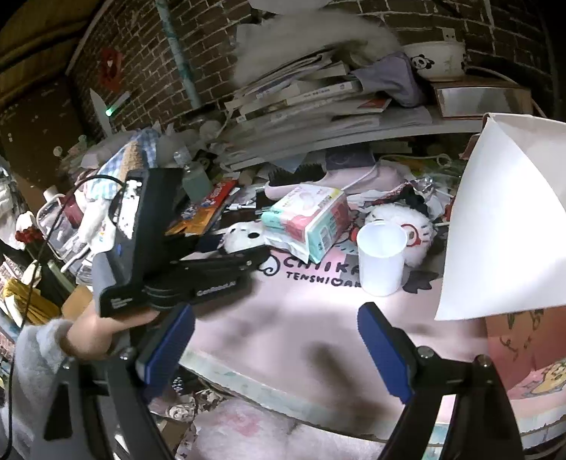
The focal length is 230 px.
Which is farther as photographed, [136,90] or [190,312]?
[136,90]

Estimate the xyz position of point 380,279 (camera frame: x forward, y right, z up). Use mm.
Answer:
(167, 76, -38)

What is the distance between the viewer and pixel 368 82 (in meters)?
0.286

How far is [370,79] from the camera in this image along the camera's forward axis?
0.286m

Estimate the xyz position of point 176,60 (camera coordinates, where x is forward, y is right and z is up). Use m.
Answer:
(0.574, -0.355, 0.584)

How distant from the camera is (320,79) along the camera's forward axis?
0.359 meters

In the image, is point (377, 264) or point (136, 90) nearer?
point (377, 264)

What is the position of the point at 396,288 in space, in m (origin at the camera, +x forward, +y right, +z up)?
(0.179, 0.098, -0.049)

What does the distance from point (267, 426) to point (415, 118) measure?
1.556 ft

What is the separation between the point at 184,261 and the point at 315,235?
12.1 cm

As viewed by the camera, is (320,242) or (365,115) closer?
(320,242)

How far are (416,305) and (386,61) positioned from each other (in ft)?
1.161

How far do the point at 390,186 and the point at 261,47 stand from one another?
0.402 m

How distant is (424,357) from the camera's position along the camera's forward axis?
0.068 m

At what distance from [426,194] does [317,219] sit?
0.538 feet

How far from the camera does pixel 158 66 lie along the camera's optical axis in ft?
2.243

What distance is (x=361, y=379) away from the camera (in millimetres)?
134

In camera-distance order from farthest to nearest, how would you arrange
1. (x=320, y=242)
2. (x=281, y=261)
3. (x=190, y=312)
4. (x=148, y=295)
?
(x=281, y=261) → (x=320, y=242) → (x=148, y=295) → (x=190, y=312)

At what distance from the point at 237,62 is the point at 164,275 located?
0.508m

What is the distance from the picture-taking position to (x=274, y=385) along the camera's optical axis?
14.8cm

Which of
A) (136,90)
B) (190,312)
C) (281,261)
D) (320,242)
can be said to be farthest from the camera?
(136,90)

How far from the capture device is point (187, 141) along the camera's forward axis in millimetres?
531

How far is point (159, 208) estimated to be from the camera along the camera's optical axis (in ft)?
0.455
